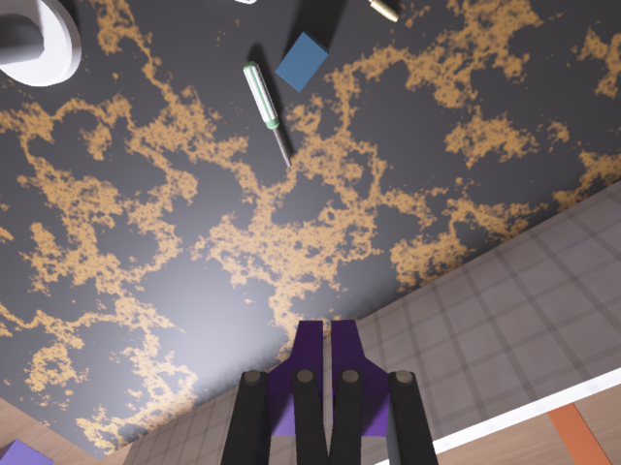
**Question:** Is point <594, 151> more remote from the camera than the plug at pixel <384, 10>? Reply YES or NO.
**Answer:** YES

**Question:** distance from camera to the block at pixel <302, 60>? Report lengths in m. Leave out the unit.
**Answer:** 0.363

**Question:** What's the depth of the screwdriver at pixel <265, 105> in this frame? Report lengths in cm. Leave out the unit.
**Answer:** 41.2

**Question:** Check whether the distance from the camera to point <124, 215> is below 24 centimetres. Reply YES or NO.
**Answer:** NO

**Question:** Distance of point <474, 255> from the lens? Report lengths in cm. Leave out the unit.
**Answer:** 50.5

